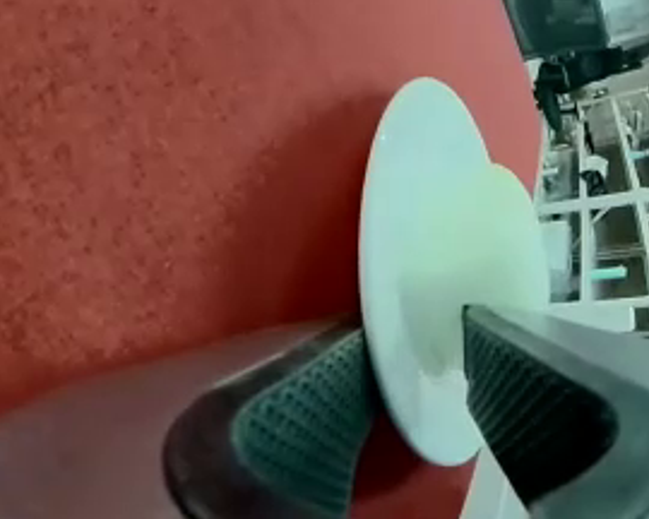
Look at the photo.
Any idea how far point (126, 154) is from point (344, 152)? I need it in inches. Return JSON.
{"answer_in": 2.9}
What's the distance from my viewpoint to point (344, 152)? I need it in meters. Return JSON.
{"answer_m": 0.125}
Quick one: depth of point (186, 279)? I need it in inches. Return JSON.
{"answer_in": 3.4}
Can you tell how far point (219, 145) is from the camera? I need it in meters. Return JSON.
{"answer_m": 0.088}
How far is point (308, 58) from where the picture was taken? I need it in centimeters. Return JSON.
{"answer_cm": 10.8}
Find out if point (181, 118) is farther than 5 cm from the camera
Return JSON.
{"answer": true}
